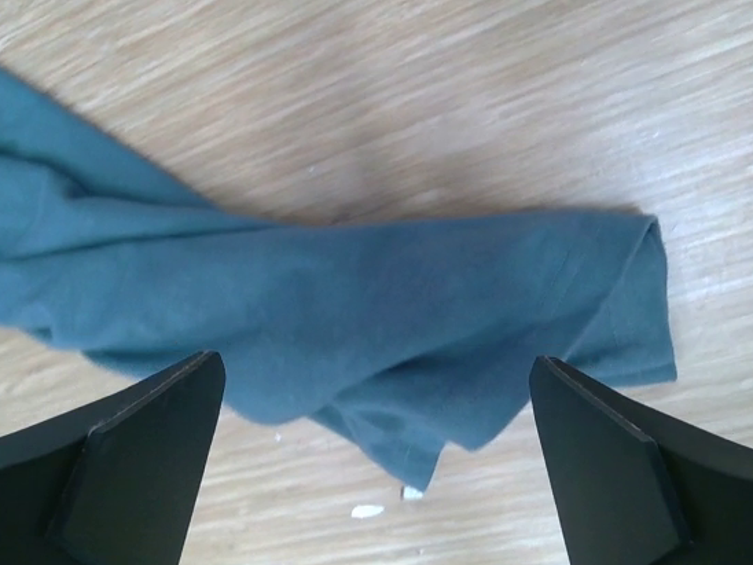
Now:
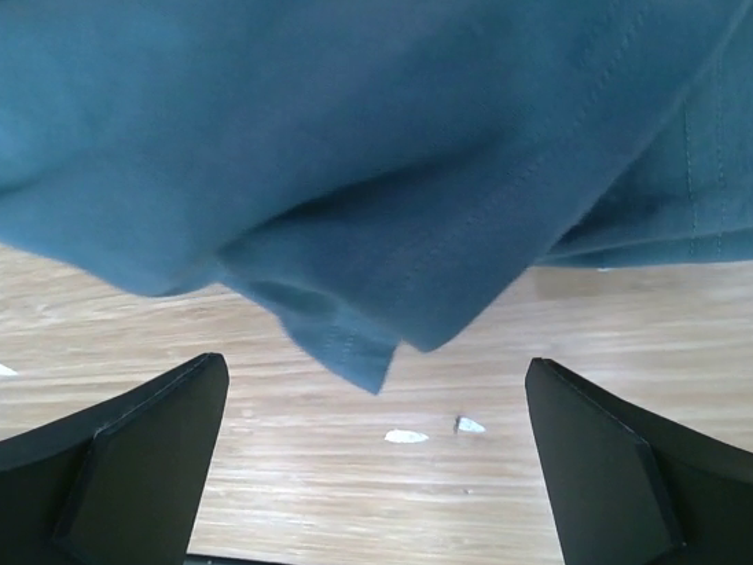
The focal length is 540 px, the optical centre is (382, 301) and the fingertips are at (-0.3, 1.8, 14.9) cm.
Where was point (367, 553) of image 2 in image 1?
out of view
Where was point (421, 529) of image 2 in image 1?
out of view
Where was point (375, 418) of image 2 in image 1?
[343, 498]
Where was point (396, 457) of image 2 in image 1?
[361, 530]
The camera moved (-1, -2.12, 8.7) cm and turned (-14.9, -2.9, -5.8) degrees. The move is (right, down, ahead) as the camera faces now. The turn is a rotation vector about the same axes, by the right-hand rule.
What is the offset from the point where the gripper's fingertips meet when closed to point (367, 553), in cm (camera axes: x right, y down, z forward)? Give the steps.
Same point in image 1: out of view, so can't triangulate
Depth ~ 26.7 cm
Right of the camera = (x - centre x) * depth / focal length = (367 - 382) * 26.7 / 540 = -0.7 cm
Down from the camera = (y - centre y) * depth / focal length = (553 - 301) * 26.7 / 540 = 12.5 cm
From the fingertips = (right, down, depth) - fingertips = (-0.7, 12.5, 26.7) - (-0.3, 1.8, 14.9) = (-0.4, 10.7, 11.8) cm
Between the fingers? no
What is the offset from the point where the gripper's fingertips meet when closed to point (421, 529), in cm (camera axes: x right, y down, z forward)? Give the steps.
Same point in image 1: out of view, so can't triangulate
Depth ~ 24.5 cm
Right of the camera = (x - centre x) * depth / focal length = (421 - 382) * 24.5 / 540 = 1.8 cm
Down from the camera = (y - centre y) * depth / focal length = (529 - 301) * 24.5 / 540 = 10.3 cm
From the fingertips = (right, down, depth) - fingertips = (1.8, 10.3, 24.5) - (-0.3, 1.8, 14.9) = (2.1, 8.5, 9.6) cm
Between the fingers? no
